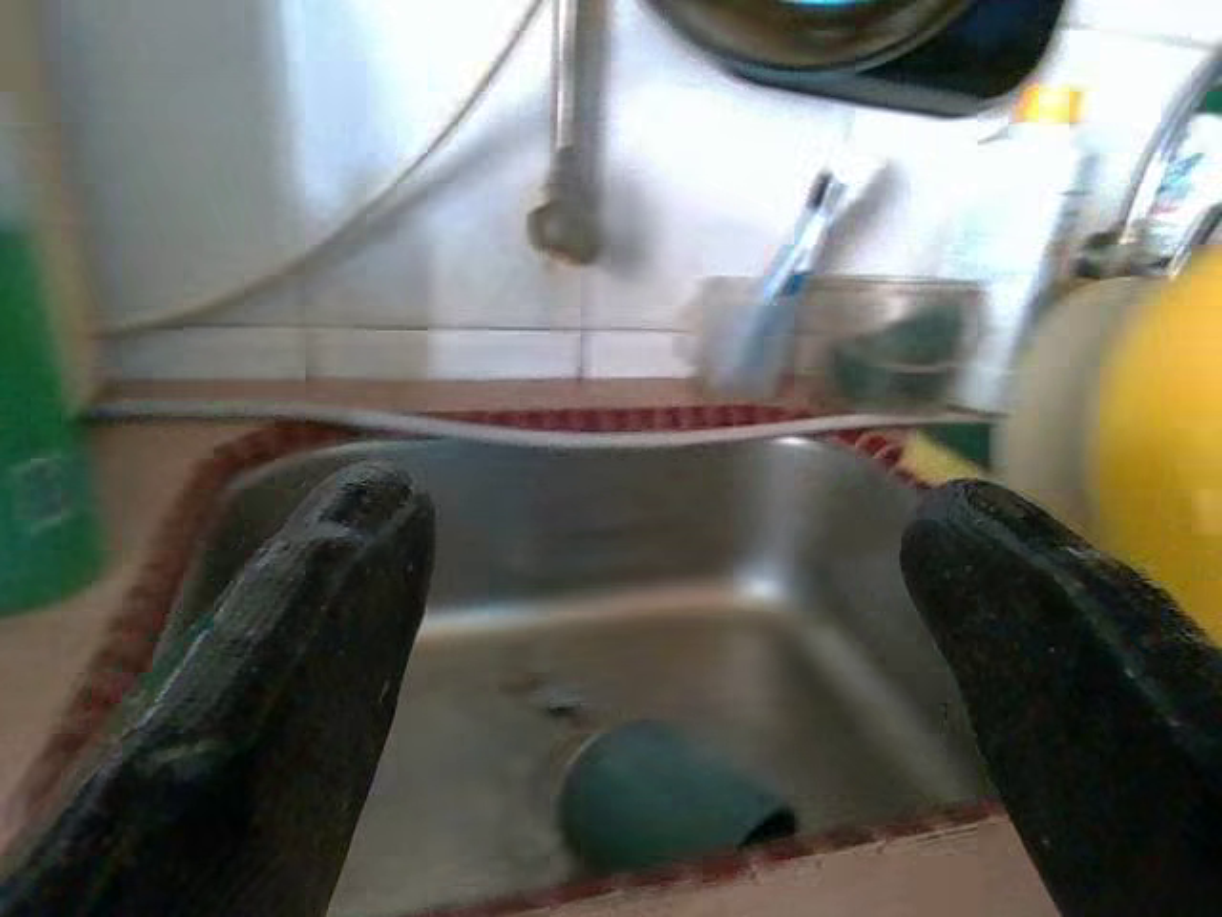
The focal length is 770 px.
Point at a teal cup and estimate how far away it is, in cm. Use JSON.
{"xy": [659, 801], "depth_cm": 35.3}
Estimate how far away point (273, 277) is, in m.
0.483
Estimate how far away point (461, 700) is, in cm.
47.9
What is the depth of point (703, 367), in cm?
55.0
